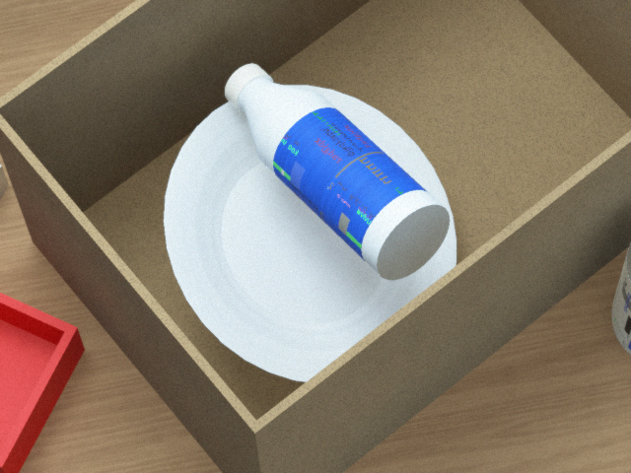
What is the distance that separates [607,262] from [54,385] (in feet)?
1.247

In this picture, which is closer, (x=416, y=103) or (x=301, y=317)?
(x=301, y=317)

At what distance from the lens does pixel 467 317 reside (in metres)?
1.468

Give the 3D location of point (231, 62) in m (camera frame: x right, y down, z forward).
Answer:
(-0.057, -0.117, 1.603)

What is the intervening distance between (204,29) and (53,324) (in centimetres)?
21.7

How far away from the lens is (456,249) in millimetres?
1614

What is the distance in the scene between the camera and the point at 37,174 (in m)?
1.409

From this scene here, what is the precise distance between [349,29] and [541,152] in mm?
163

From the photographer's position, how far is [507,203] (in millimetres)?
1626

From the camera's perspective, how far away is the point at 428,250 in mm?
1467

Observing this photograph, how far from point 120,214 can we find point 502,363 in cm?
27.9

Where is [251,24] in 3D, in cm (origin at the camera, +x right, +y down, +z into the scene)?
(-4.2, -14.1, 157.6)

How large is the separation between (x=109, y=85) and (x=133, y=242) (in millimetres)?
156

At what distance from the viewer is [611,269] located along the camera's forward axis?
1610mm

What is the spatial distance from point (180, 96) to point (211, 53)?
4.0cm

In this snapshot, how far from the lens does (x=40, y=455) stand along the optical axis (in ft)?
5.153

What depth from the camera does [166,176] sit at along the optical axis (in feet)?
5.374

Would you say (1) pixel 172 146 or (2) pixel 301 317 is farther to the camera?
(1) pixel 172 146

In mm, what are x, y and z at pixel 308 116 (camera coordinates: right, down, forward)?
(-5, -75, 1483)

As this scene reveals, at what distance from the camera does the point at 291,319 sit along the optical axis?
1.539m
